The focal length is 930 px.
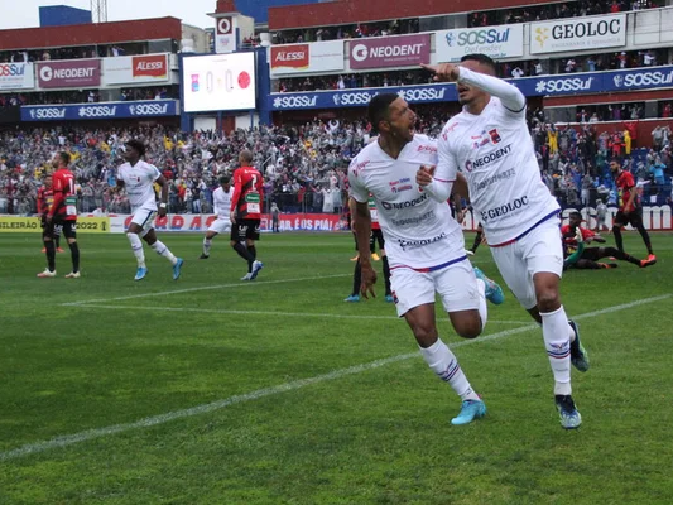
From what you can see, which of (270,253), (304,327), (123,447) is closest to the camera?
(123,447)

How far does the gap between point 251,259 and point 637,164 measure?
2546 cm

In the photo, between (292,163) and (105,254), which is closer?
(105,254)

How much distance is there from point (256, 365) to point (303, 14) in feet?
176

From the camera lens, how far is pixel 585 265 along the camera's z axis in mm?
17485

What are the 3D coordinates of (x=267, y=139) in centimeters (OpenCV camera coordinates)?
(-392, -637, 5261)

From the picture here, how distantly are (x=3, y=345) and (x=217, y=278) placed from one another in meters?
7.99

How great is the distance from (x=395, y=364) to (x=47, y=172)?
47.8 m

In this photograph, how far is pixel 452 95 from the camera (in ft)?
170

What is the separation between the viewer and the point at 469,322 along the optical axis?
6163 millimetres

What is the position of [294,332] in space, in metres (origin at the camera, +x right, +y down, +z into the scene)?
(-0.45, 0.86, 10.03)

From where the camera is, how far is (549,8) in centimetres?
5123

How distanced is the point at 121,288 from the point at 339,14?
45505 mm

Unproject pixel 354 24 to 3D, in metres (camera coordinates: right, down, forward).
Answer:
(1.10, -14.16, 57.97)

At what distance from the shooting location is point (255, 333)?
32.8ft

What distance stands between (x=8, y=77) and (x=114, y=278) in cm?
5431

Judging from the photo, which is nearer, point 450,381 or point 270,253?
point 450,381

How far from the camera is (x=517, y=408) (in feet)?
20.3

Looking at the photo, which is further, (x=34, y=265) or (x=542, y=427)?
(x=34, y=265)

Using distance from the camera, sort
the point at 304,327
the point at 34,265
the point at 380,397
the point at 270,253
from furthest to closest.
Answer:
the point at 270,253, the point at 34,265, the point at 304,327, the point at 380,397

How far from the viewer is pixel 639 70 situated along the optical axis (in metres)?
46.3

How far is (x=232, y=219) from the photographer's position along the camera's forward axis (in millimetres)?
16634

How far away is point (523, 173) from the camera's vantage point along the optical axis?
19.7 ft
